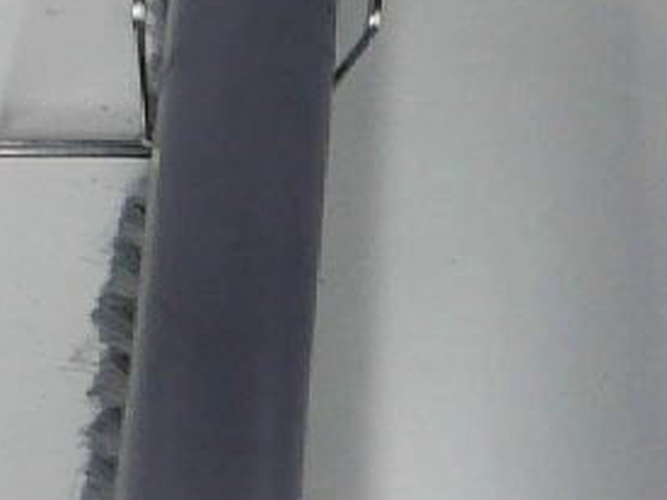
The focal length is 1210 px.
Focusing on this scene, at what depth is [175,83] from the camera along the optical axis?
8.19 inches

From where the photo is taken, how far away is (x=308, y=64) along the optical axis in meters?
0.21

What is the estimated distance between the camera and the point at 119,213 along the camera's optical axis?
0.30m

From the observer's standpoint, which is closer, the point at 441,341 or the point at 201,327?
the point at 201,327

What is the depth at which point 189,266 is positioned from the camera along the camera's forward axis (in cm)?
19.9

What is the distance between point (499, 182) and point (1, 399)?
0.14 m

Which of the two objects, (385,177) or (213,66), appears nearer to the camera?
(213,66)

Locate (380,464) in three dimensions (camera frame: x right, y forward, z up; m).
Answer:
(0.012, 0.305, -0.053)

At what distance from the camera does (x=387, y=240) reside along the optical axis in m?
0.31

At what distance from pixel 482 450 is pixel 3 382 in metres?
0.12

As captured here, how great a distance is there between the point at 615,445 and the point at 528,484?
0.03 m

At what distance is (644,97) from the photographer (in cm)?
31.7

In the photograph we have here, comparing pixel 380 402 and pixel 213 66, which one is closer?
pixel 213 66

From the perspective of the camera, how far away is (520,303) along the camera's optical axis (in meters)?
0.31

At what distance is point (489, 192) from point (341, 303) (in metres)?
0.05

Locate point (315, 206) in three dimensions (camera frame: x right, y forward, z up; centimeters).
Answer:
(-0.3, 20.7, 0.7)

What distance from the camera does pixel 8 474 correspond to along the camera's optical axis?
292 mm

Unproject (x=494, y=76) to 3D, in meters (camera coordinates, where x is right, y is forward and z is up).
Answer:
(0.041, 0.311, 0.045)

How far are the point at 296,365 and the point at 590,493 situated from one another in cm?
13.9

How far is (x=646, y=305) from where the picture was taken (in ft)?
1.04
